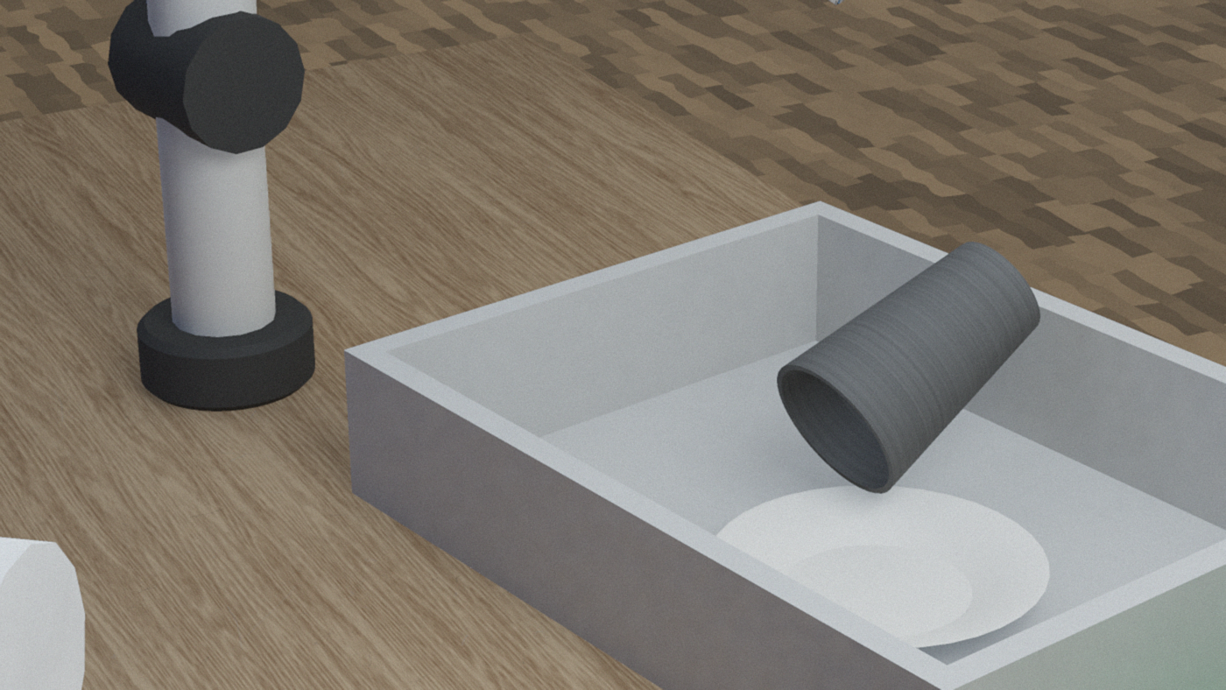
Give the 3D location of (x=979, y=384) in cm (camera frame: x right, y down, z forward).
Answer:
(16.8, 1.8, 128.8)

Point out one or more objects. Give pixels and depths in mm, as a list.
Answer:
- plate (900, 558): 1267 mm

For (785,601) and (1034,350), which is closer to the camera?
(785,601)

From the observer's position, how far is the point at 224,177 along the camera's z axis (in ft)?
4.593

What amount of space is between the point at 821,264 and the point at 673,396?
4.40 inches

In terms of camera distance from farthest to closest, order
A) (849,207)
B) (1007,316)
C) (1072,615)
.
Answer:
(849,207) > (1007,316) > (1072,615)

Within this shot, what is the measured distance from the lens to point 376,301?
1.562m

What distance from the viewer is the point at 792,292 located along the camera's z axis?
147.5 cm

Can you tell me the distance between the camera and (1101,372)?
1.334m

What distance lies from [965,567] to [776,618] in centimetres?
18.0

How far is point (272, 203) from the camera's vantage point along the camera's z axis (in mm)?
1702

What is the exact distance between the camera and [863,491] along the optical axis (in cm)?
130.0

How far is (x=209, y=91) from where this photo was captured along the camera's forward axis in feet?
4.475

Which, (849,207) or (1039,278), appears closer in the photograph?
(1039,278)

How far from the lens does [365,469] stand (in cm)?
133.2

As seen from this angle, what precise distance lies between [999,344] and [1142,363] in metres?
0.074

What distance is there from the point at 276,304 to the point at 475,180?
11.38 inches

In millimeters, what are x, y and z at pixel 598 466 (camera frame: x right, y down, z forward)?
(-7, 59, 1365)
